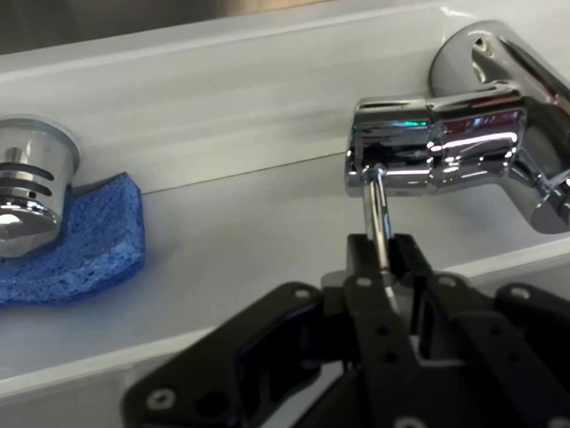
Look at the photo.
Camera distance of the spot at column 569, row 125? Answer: Around 19 centimeters.
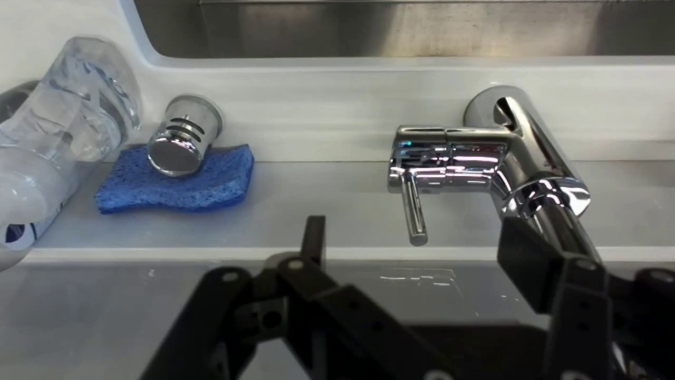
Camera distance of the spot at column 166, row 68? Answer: Around 30 centimeters.
